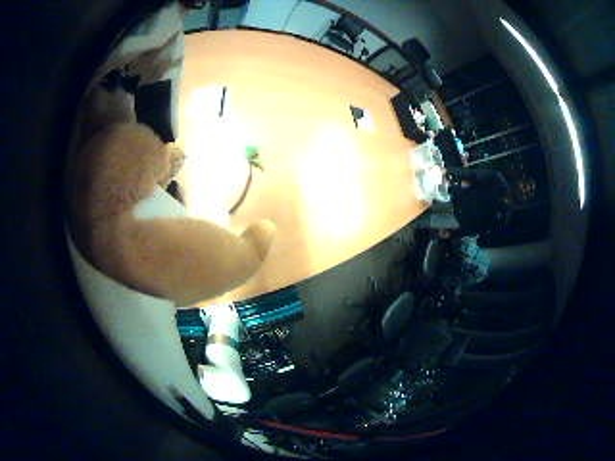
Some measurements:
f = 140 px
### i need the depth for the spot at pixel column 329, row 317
48.8 inches

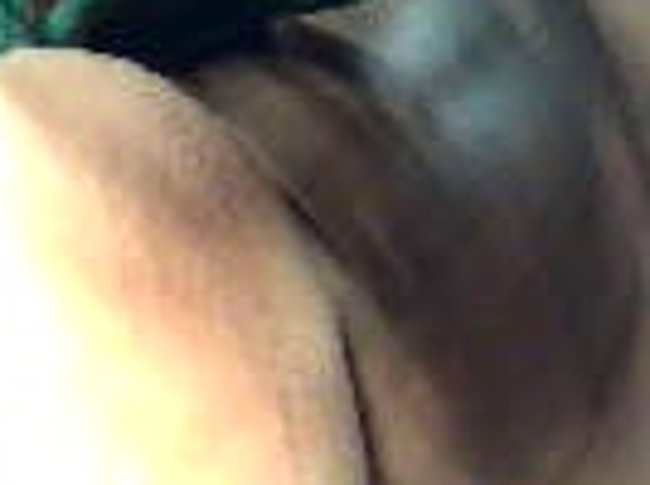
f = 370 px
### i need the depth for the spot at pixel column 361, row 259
3.3 inches

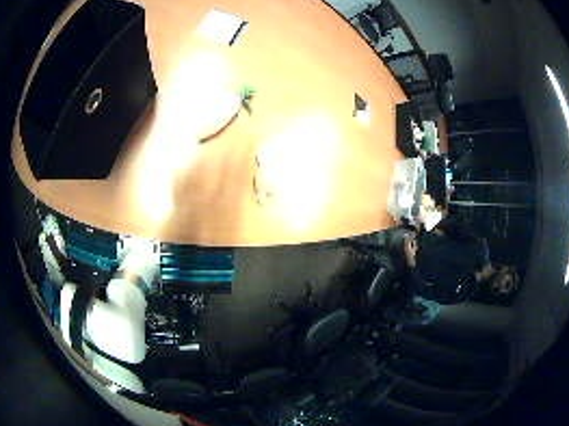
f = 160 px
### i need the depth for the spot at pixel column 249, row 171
18.9 inches

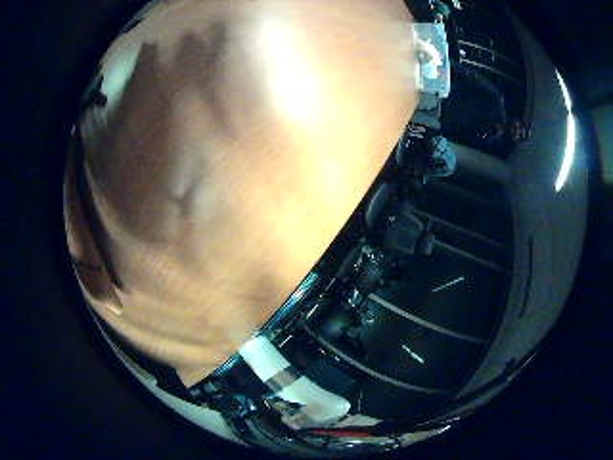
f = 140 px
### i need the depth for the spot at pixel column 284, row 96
5.0 inches

